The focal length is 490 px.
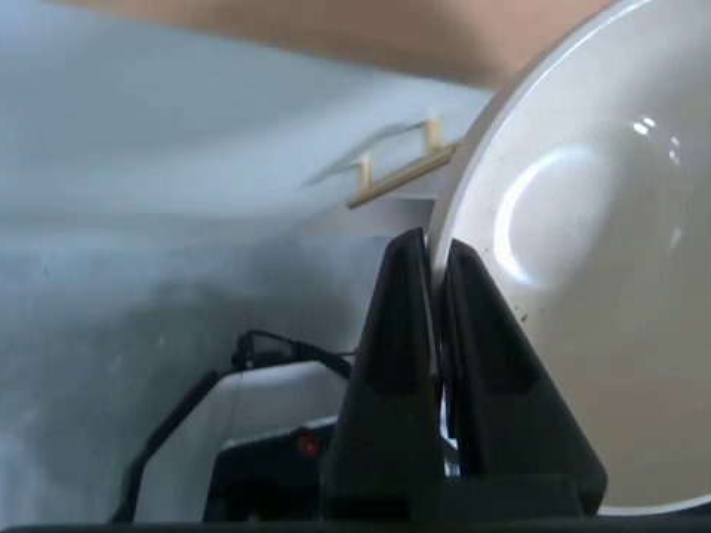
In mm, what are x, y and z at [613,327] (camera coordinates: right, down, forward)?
(91, 22, 163)

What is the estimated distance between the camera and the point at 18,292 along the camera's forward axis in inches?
30.03

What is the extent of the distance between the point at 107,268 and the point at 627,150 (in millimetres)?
822

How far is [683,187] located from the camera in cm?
15.5

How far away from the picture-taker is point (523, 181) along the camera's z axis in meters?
0.149

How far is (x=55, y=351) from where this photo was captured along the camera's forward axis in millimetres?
784

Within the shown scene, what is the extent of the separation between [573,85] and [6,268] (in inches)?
33.58

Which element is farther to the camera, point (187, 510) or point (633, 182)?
point (187, 510)

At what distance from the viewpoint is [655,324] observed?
6.34 inches

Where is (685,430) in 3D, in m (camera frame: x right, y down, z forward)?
(0.107, 0.053, 0.147)

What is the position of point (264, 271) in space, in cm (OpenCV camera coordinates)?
(-16.8, 1.0, 92.8)

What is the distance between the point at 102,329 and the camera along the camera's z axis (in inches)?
31.94

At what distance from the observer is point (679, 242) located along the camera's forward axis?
159 millimetres

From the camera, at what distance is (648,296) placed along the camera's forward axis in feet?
0.534

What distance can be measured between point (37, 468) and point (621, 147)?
91.7 cm

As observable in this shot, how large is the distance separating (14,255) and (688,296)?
86.4 centimetres

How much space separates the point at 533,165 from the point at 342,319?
0.874 metres

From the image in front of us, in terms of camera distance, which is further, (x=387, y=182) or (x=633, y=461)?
(x=387, y=182)

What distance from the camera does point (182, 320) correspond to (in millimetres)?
866

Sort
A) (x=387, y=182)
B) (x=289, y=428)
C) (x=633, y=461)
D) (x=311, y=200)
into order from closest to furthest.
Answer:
1. (x=633, y=461)
2. (x=387, y=182)
3. (x=311, y=200)
4. (x=289, y=428)

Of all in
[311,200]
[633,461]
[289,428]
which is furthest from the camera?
[289,428]

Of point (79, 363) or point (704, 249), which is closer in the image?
point (704, 249)

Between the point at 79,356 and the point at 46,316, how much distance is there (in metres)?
0.078
